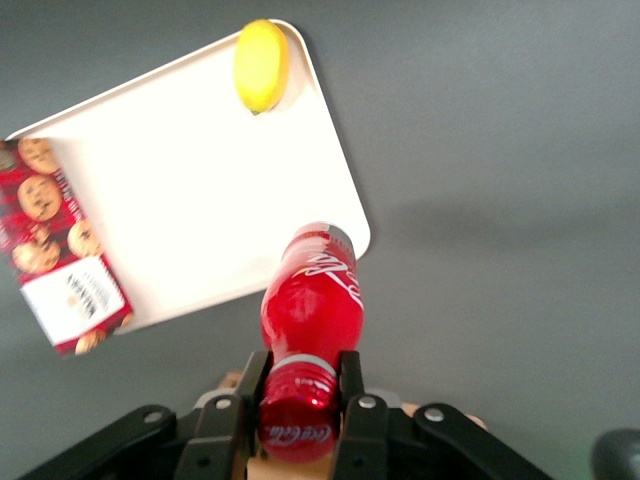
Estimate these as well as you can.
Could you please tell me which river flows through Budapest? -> The Danube flows through Budapest.
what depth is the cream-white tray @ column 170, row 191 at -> 422 mm
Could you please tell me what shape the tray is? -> The tray is rectangular with rounded corners.
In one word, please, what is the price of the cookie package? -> Unknown
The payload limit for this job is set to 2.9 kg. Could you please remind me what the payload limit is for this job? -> It is 2.9 kg.
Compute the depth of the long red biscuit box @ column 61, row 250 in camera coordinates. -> 401 mm
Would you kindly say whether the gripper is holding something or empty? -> The gripper has a bottle between its fingers.
